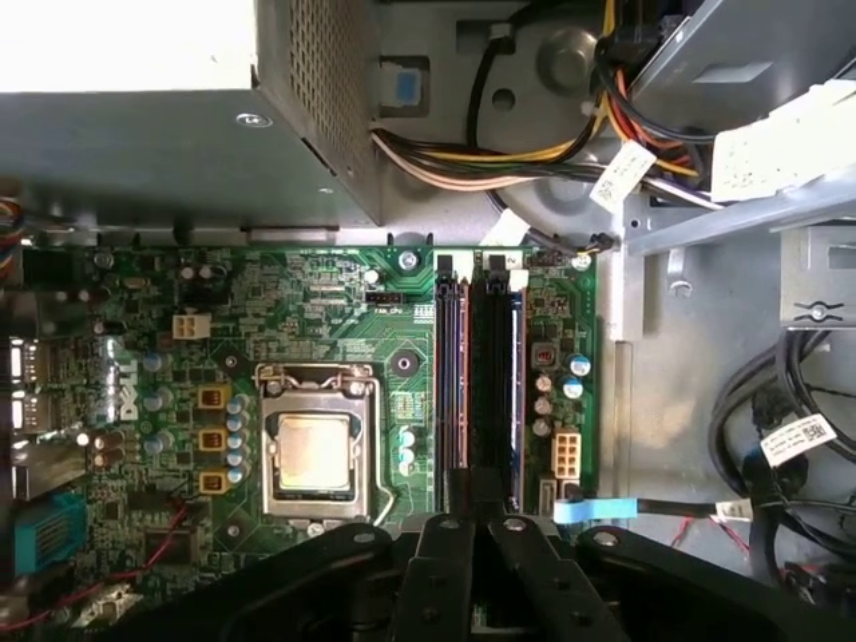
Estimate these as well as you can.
**Question:** Hey, could you tell me where the CPU socket sits relative to the gripper camera? Give me x, y, z in centimetres, with the axes defined as x forward, y left, z up.
**Answer:** 22.3, 4.6, -3.5

